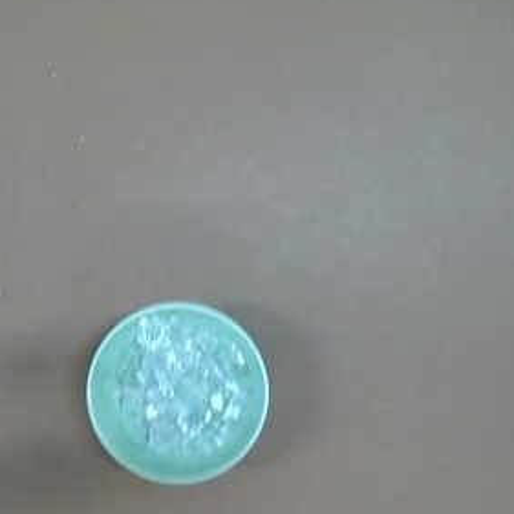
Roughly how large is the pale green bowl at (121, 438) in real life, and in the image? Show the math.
Physical span ≈ 14.0 cm
Edges: (177, 302), (177, 483)
Apparent span = 483 − 302 = 181 px
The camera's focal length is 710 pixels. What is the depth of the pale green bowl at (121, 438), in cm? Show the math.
Distance from the camera = focal length × physical span / apparent span = 710 × 14.0 / 181 = 54.9 cm
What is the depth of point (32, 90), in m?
0.547
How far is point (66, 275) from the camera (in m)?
0.566
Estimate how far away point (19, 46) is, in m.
0.542
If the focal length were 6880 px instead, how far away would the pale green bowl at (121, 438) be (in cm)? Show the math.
Distance from the camera = focal length × physical span / apparent span = 6880 × 14.0 / 181 = 532.2 cm
